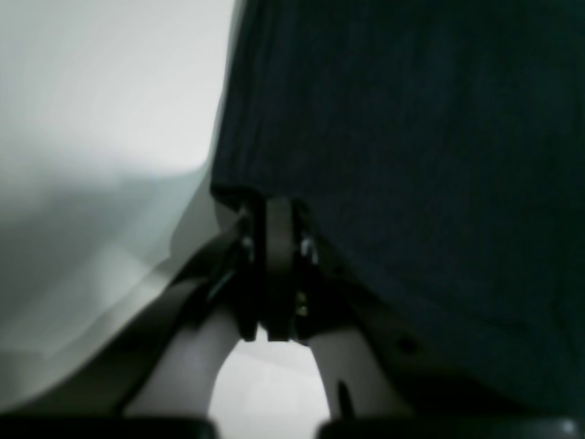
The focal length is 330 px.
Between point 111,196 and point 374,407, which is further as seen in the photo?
point 111,196

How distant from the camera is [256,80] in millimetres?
176

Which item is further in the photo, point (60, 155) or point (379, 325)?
point (60, 155)

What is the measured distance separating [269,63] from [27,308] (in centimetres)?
17.2

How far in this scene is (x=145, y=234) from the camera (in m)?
0.168

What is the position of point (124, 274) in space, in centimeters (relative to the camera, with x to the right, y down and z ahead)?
(-8.6, 2.8, 16.3)

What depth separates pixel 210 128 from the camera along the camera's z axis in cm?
18.0

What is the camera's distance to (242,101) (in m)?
0.175

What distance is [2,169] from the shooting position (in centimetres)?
14.6

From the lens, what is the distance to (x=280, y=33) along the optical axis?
181 millimetres

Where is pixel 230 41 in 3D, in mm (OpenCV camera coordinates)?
(-35, -101, 186)

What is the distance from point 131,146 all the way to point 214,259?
4.47 inches

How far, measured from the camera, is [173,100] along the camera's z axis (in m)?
0.176

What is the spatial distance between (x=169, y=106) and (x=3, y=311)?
129mm

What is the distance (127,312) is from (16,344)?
0.168ft

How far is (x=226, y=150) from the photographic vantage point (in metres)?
0.175

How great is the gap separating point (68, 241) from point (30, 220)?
19 mm

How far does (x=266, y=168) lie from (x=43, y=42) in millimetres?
127

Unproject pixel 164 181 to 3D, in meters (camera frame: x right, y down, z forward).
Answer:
(-0.068, -0.020, 0.172)

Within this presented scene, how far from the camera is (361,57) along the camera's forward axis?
192mm

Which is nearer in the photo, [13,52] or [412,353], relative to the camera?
[412,353]
